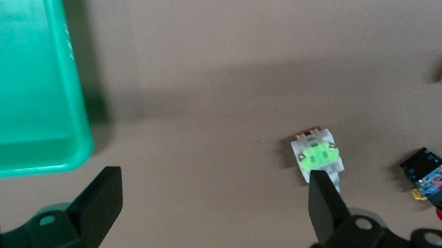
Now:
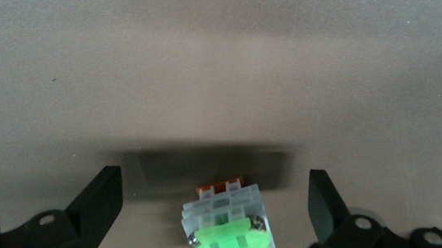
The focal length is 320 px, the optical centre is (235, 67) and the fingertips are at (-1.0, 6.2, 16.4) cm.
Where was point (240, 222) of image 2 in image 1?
[323, 144]
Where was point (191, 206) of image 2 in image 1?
[295, 142]
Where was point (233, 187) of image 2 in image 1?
[314, 131]
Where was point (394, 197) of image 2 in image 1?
[397, 126]
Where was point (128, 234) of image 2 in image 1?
[261, 163]
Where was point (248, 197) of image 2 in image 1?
[324, 134]
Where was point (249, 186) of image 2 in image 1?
[323, 130]
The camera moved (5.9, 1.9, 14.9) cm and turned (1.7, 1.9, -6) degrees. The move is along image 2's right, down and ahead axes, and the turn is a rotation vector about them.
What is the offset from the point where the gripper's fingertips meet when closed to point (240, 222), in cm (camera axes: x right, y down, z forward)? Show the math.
In image 1: (323, 144)
Lens distortion: small
With the camera's turn undone = (323, 144) rotated by (-1.7, -1.9, 6) degrees = (303, 162)
Disparity in x = 303 − 240 = 63 px
Pixels from centre = 303 − 235 = 68 px
Depth = (focal length × move right − pixels from centre × move ahead) / disparity = (320 × 5.9 − 68 × 14.9) / 63 = (1888 − 1013.2) / 63 = 874.8 / 63 = 13.9 cm
Right of the camera = (x − centre x) × depth / focal length = (240 − 235) × 13.9 / 320 = 0.2 cm
Down from the camera = (y − centre y) × depth / focal length = (222 − 67) × 13.9 / 320 = 6.7 cm
Offset = (right, down, depth) − fingertips = (0.2, 6.7, 13.9) − (-1.0, 6.2, 16.4) = (1.2, 0.5, -2.5) cm
Between the fingers? yes
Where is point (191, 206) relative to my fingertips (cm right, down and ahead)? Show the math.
In image 1: (295, 142)
Lens distortion: small
With the camera's turn undone = (295, 142) rotated by (-1.7, -1.9, 6) degrees = (276, 157)
Disparity in x = 276 − 191 = 85 px
Pixels from centre = 276 − 235 = 41 px
Depth = (focal length × move right − pixels from centre × move ahead) / disparity = (320 × 5.9 − 41 × 14.9) / 85 = (1888 − 610.9) / 85 = 1277.1 / 85 = 15.0 cm
Right of the camera = (x − centre x) × depth / focal length = (191 − 235) × 15.0 / 320 = -2.1 cm
Down from the camera = (y − centre y) × depth / focal length = (206 − 67) × 15.0 / 320 = 6.5 cm
Offset = (right, down, depth) − fingertips = (-2.1, 6.5, 15.0) − (-1.0, 6.2, 16.4) = (-1.1, 0.3, -1.4) cm
Between the fingers? yes
